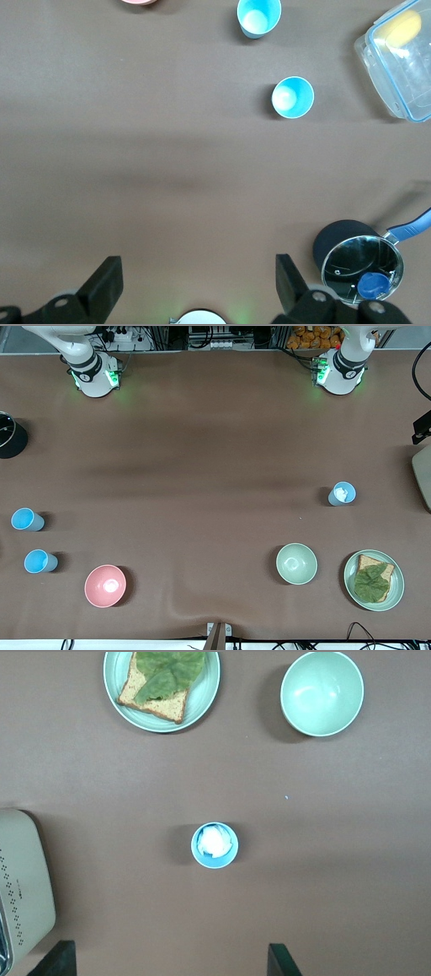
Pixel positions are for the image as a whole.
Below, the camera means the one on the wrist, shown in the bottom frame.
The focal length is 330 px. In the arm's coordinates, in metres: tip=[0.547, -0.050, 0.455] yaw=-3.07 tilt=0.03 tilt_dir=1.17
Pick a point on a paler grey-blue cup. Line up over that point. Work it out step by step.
Paler grey-blue cup: pixel (214, 845)
Spot straight below the gripper: (190, 844)
Error right in the picture: about 0.044 m
Error up in the picture: about -0.003 m
Picture right, in the arm's axes = (cos(yaw), sin(yaw)) = (cos(-3.07), sin(-3.07)) = (-0.997, -0.072)
Picture up, in the arm's axes = (-sin(yaw), cos(yaw)) = (0.072, -0.997)
Move = error right * picture right + error up * picture up = 0.044 * (-0.997, -0.072) + (-0.003) * (0.072, -0.997) = (-0.044, 0.000) m
Target = tip + move = (0.547, -0.050) + (-0.044, 0.000) = (0.503, -0.050) m
Distance to move = sqrt((-0.044)^2 + 0.000^2) = 0.044 m
Lined up before moving (within 0.02 m)? 0.044 >= 0.02, so no
